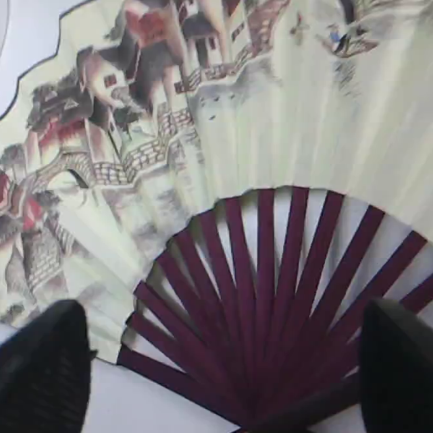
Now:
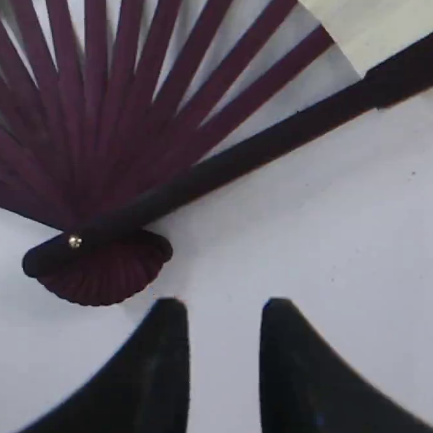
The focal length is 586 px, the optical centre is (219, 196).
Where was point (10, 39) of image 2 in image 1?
[202, 263]
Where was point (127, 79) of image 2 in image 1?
[289, 298]
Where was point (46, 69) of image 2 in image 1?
[228, 288]
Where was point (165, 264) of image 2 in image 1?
out of view
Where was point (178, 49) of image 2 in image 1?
[329, 276]
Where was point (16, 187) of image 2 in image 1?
[202, 383]
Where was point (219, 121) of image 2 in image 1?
hidden
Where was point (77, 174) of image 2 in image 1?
[249, 376]
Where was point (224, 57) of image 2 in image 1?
[368, 283]
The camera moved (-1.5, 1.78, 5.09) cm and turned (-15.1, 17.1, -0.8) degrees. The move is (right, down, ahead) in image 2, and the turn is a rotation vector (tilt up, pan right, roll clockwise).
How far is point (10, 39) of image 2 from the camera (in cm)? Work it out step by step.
In image 1: (202, 263)
Lens distortion: small
With the camera's turn undone = (202, 263) rotated by (15.1, -17.1, 0.8) degrees = (18, 104)
Shift in y = 104 - 39 = 65 px
Pixels from centre = 104 - 196 = -92 px
Depth = (focal length * move down - pixels from centre * move ahead) / shift = (586 * 1.78 - (-92) * 5.09) / 65 = (1043.08 - (-468.28)) / 65 = 1511.36 / 65 = 23.3 cm
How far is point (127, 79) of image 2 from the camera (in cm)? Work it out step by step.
In image 1: (289, 298)
Lens distortion: small
With the camera's turn undone = (289, 298) rotated by (15.1, -17.1, 0.8) degrees = (111, 141)
Shift in y = 141 - 79 = 62 px
Pixels from centre = 141 - 196 = -55 px
Depth = (focal length * move down - pixels from centre * move ahead) / shift = (586 * 1.78 - (-55) * 5.09) / 62 = (1043.08 - (-279.95)) / 62 = 1323.03 / 62 = 21.3 cm
